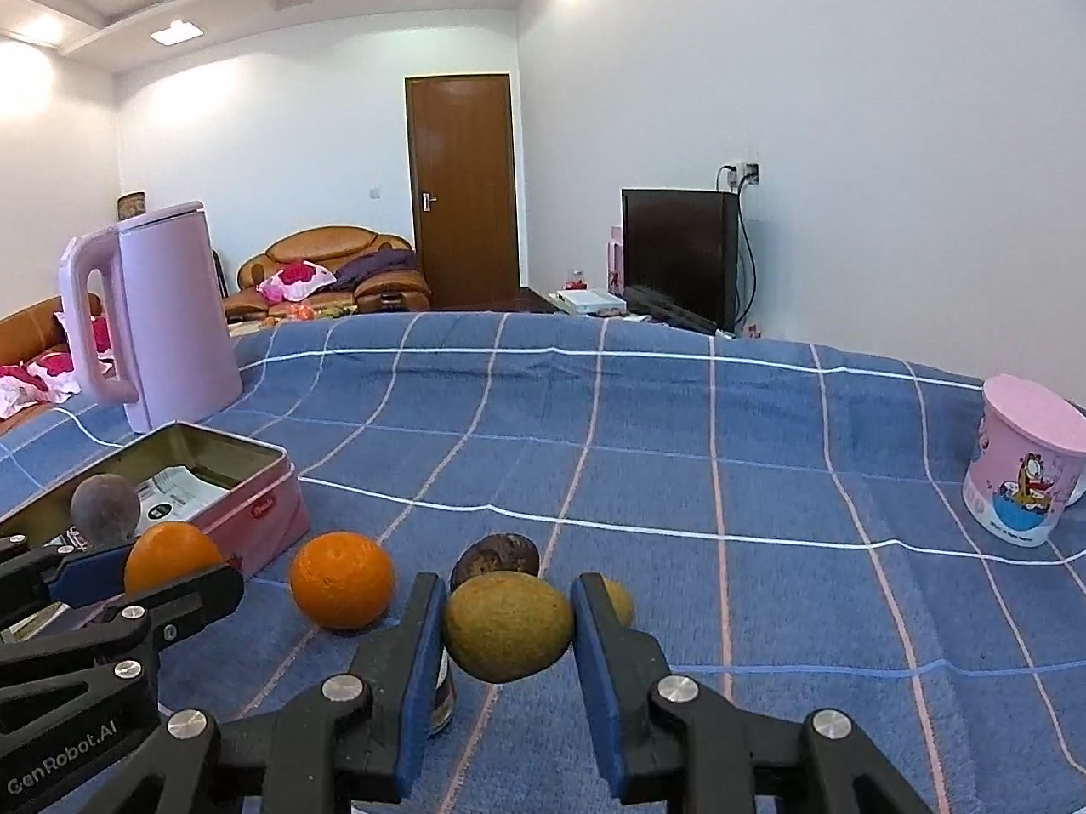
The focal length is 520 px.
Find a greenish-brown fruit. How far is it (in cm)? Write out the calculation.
Position in the image: (495, 552)
Edges: (454, 566), (539, 550)
Apparent size = sqrt((539 - 454)^2 + (566 - 550)^2) = 86 px
Physical size: about 3.9 cm
Depth = focal length * physical size / apparent size = 520 * 3.9 / 86 = 23.6 cm
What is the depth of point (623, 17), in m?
1.795
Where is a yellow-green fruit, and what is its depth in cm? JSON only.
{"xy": [504, 625], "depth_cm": 10.5}
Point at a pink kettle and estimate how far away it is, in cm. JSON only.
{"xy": [155, 264], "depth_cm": 38.0}
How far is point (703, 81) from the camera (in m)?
1.446
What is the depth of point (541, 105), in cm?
321.7
